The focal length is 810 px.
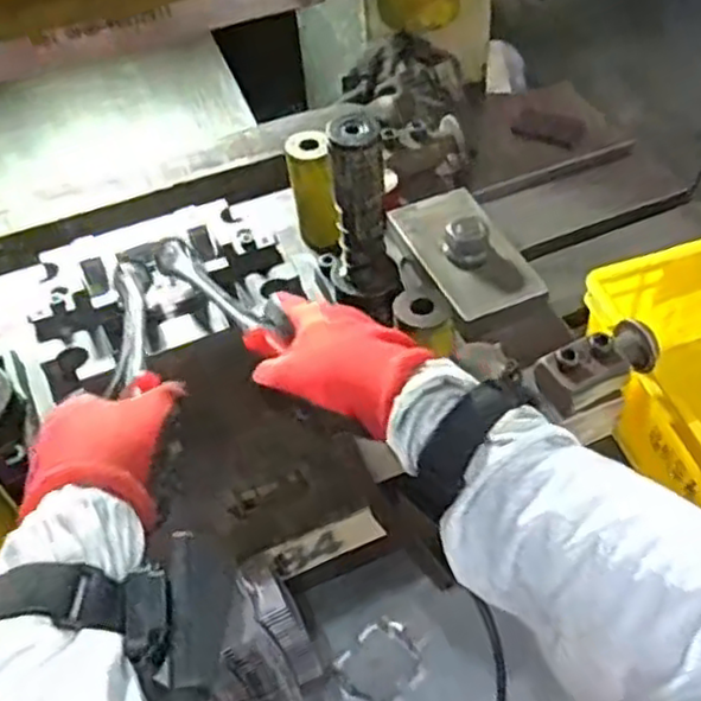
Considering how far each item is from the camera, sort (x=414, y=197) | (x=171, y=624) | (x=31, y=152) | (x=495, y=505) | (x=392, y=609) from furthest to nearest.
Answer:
(x=31, y=152)
(x=414, y=197)
(x=392, y=609)
(x=495, y=505)
(x=171, y=624)

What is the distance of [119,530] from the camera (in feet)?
1.18

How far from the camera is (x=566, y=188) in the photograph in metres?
0.96

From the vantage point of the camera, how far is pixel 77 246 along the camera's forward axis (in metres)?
0.62

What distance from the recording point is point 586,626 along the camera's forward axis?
0.34 m

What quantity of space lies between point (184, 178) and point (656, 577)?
0.79 m

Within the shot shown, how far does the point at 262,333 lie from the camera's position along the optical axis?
1.643 feet

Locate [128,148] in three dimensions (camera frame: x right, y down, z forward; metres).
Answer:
(-0.330, -0.301, 1.296)

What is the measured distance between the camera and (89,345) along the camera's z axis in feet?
1.84

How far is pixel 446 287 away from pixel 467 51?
1.705ft

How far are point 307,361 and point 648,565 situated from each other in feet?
0.68

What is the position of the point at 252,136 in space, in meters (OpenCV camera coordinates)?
(-0.111, -0.249, 0.993)

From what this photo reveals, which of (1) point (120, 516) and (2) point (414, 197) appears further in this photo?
(2) point (414, 197)

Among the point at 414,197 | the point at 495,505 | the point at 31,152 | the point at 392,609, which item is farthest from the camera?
the point at 31,152

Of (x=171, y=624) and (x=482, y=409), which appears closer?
(x=171, y=624)

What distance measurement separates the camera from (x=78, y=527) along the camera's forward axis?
0.35 metres

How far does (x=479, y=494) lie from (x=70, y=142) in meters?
1.09

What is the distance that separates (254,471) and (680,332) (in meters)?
0.46

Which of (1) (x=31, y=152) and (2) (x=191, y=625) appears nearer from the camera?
(2) (x=191, y=625)

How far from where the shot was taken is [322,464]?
1.984ft

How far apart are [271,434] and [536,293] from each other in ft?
0.83

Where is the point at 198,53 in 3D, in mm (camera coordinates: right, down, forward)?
(-235, -468, 1361)

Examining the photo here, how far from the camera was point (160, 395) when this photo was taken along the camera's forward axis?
1.479ft
